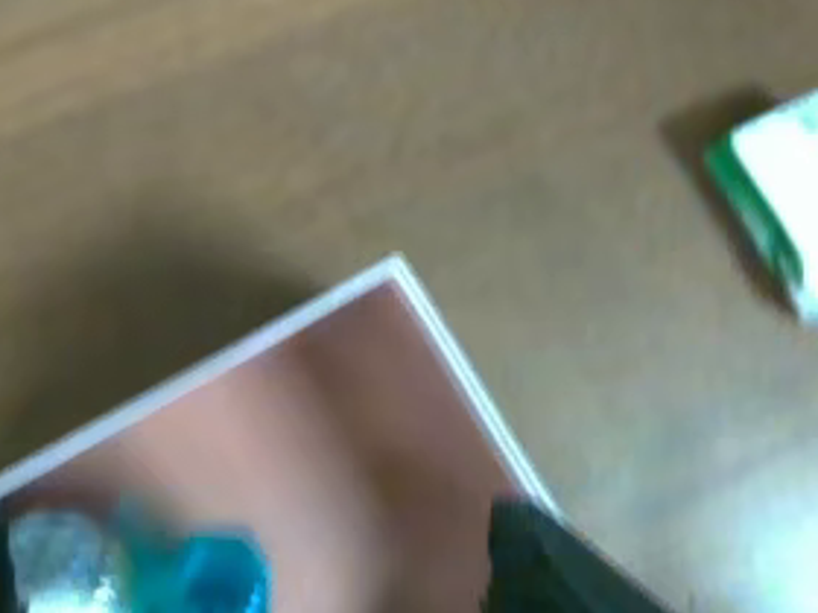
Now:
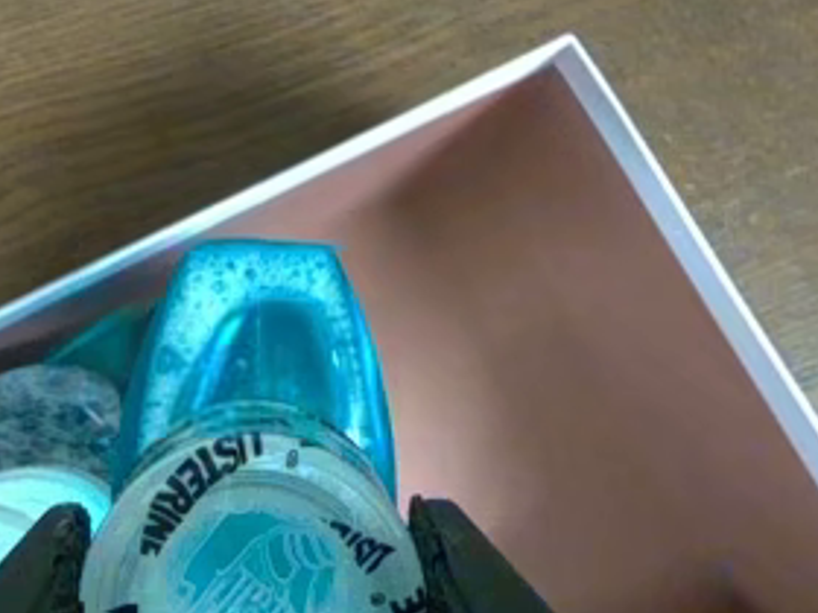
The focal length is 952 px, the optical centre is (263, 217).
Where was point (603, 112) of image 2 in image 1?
[424, 314]
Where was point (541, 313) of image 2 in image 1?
[406, 440]
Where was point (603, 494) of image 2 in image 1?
[451, 577]
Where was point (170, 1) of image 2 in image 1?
[123, 196]
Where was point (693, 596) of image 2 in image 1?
out of view
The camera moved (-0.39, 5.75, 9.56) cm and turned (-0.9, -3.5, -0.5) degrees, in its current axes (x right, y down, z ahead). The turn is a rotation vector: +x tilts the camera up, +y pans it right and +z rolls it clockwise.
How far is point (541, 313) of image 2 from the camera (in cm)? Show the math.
Same point in image 1: (406, 440)
Lens distortion: small
With the camera's turn undone = (406, 440) rotated by (0.9, 3.5, 0.5) degrees = (464, 428)
Disparity in y = 428 − 313 = 115 px
Pixels from centre = 428 − 217 = 211 px
Depth = (focal length × move down − pixels from centre × move ahead) / disparity = (952 × 5.75 − 211 × 9.56) / 115 = (5474 − 2017.16) / 115 = 3456.84 / 115 = 30.1 cm
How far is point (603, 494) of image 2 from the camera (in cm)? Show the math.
Same point in image 1: (451, 577)
Lens distortion: small
With the camera's turn undone = (451, 577) rotated by (0.9, 3.5, 0.5) degrees = (508, 567)
Disparity in x = 508 − 603 = -95 px
Pixels from centre = 508 − 263 = 245 px
Depth = (focal length × move right − pixels from centre × move ahead) / disparity = (952 × (-0.39) − 245 × 9.56) / (-95) = (-371.28 − 2342.2) / (-95) = -2713.48 / (-95) = 28.6 cm
